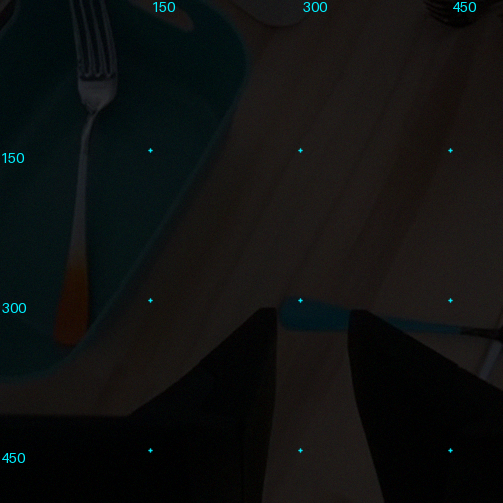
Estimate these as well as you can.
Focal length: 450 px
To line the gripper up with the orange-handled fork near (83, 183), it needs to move 13.1 cm left.
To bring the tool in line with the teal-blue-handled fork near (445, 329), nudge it right.
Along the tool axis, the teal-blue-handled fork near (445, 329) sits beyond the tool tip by 15.2 cm.
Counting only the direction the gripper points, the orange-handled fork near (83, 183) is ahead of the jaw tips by 17.7 cm.
